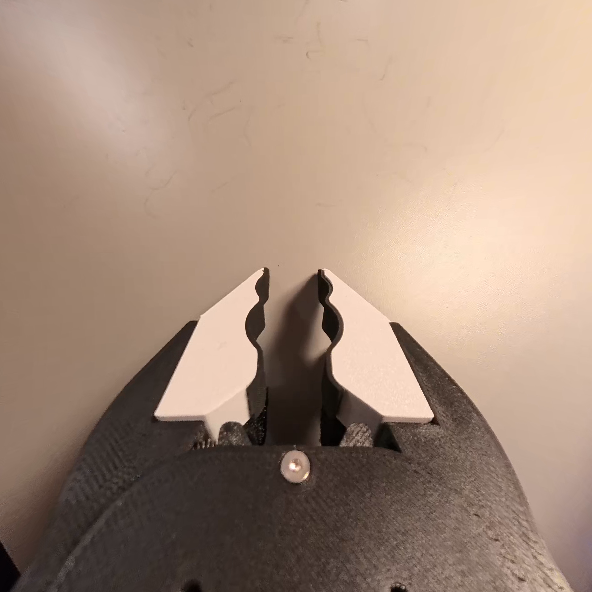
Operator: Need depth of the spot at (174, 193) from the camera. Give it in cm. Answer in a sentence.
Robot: By my estimate, the spot at (174, 193) is 17.2 cm from the camera.
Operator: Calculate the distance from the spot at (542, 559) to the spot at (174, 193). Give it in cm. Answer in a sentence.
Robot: The estimated distance from the spot at (174, 193) to the spot at (542, 559) is 21.5 cm.
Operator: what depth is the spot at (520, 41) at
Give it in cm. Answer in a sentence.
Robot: The distance between the lens and the spot at (520, 41) is 19.7 cm.
